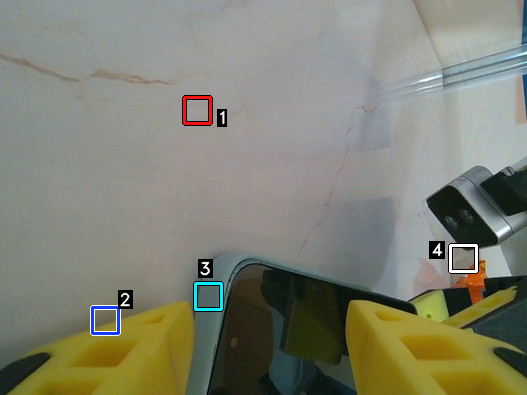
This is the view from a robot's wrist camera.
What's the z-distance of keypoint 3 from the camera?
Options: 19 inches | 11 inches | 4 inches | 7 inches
4 inches
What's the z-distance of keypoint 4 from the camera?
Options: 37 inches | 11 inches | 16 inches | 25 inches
25 inches
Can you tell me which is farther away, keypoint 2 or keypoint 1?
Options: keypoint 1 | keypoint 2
keypoint 1
